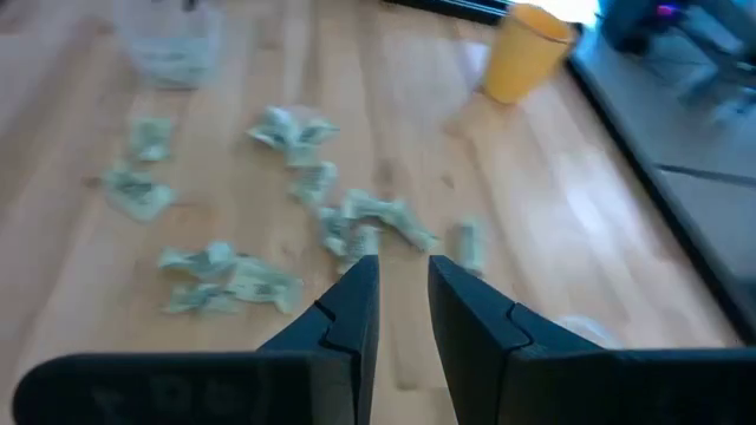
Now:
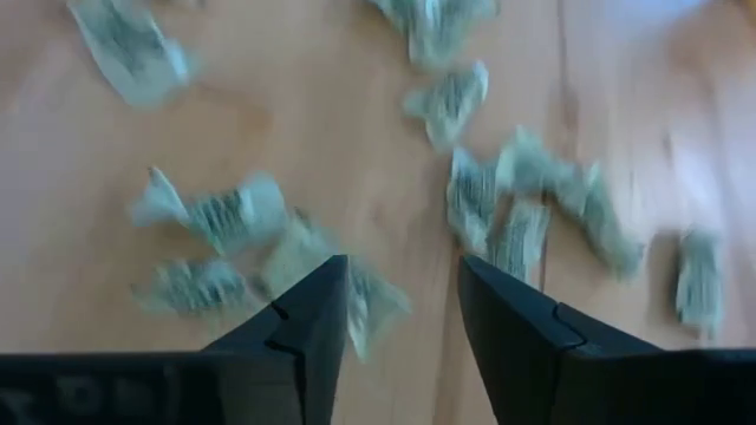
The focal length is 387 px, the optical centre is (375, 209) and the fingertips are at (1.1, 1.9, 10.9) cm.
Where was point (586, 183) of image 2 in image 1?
[397, 209]
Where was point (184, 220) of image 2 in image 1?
[184, 265]
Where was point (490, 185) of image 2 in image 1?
[344, 221]
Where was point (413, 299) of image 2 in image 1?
[309, 282]
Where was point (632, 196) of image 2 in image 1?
[430, 211]
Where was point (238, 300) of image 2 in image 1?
[216, 299]
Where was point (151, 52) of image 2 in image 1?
[148, 191]
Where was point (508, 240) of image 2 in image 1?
[356, 246]
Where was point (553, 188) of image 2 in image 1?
[378, 215]
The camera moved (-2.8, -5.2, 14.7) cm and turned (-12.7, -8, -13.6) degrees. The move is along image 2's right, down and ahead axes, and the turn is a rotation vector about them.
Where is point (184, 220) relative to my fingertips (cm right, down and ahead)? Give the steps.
Same point in image 1: (184, 265)
Lens distortion: small
Without the rotation = (184, 265) rotated by (12.7, 8, 13.6) degrees = (249, 141)
Shift in y = 141 - 220 = -79 px
Pixels from centre = 141 - 209 = -68 px
Depth = (focal length · move down - pixels from centre · move ahead) / shift = (387 · (-5.2) - (-68) · 14.7) / (-79) = (-2012.4 - (-999.6)) / (-79) = -1012.8 / (-79) = 12.8 cm
Right of the camera = (x - centre x) · depth / focal length = (184 - 375) · 12.8 / 387 = -6.3 cm
Down from the camera = (y - centre y) · depth / focal length = (220 - 209) · 12.8 / 387 = 0.4 cm
Offset = (right, down, depth) - fingertips = (-6.3, 0.4, 12.8) - (1.1, 1.9, 10.9) = (-7.4, -1.5, 1.9) cm
Between the fingers? no
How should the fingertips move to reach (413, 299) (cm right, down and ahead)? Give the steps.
Same point in image 1: (309, 282)
Lens distortion: small
Without the rotation = (309, 282) rotated by (12.7, 8, 13.6) degrees = (359, 185)
Shift in y = 185 - 299 = -114 px
Pixels from centre = 185 - 209 = -24 px
Depth = (focal length · move down - pixels from centre · move ahead) / shift = (387 · (-5.2) - (-24) · 14.7) / (-114) = (-2012.4 - (-352.8)) / (-114) = -1659.6 / (-114) = 14.6 cm
Right of the camera = (x - centre x) · depth / focal length = (413 - 375) · 14.6 / 387 = 1.4 cm
Down from the camera = (y - centre y) · depth / focal length = (299 - 209) · 14.6 / 387 = 3.4 cm
Offset = (right, down, depth) - fingertips = (1.4, 3.4, 14.6) - (1.1, 1.9, 10.9) = (0.3, 1.5, 3.7) cm
Between the fingers? no
